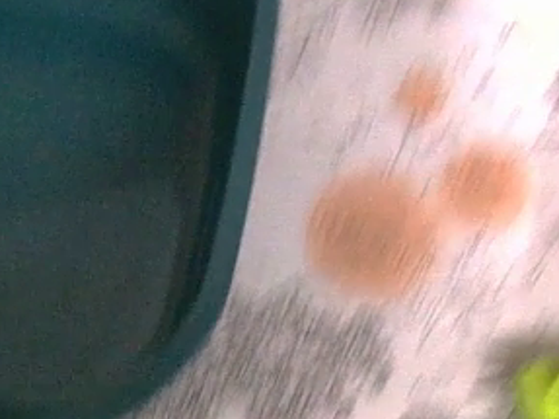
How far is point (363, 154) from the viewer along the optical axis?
247 millimetres

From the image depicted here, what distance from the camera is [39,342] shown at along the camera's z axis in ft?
0.704

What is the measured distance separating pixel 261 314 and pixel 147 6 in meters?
0.107

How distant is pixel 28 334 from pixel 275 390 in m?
0.072

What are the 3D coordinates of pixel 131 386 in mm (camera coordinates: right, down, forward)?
(-29, 35, 151)

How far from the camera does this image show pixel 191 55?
0.812 feet

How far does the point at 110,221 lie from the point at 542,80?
15.4 cm

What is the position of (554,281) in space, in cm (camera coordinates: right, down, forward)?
(8.6, 2.3, 23.7)

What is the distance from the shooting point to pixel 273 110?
0.819 feet

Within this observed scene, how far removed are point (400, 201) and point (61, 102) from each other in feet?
0.368

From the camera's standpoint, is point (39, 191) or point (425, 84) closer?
point (39, 191)

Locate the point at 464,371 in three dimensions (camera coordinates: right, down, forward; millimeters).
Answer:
(55, 48, 225)

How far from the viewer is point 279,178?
0.792 feet

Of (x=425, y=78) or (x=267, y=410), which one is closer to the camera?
(x=267, y=410)

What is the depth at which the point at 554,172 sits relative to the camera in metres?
0.250

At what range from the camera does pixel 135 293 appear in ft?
0.726

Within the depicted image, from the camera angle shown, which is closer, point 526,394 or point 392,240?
point 526,394

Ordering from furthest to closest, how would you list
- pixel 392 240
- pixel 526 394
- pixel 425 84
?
pixel 425 84
pixel 392 240
pixel 526 394

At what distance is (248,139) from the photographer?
6.79 inches

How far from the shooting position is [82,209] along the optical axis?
229 mm

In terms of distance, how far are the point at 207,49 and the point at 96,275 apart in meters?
0.080

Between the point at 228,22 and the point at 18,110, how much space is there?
72 millimetres

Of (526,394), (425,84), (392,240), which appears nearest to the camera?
(526,394)
